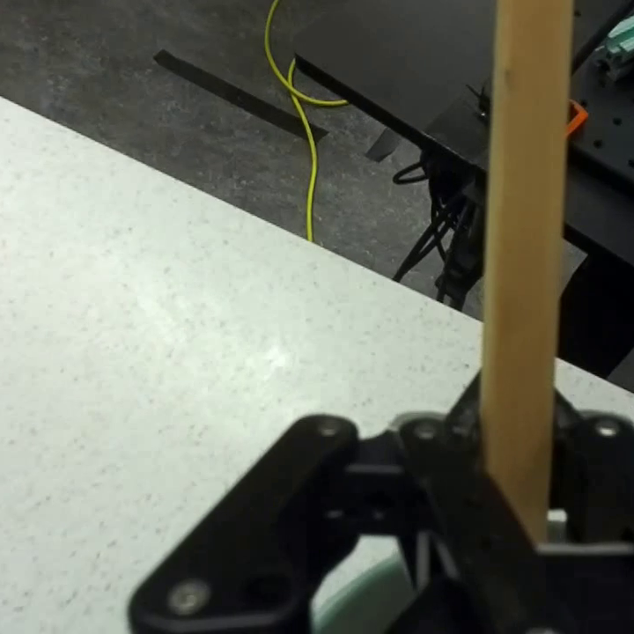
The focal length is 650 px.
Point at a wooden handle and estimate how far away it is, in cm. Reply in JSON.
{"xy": [515, 265], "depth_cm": 13.5}
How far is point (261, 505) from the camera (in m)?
0.102
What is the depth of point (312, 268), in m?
0.301
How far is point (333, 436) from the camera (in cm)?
12.5
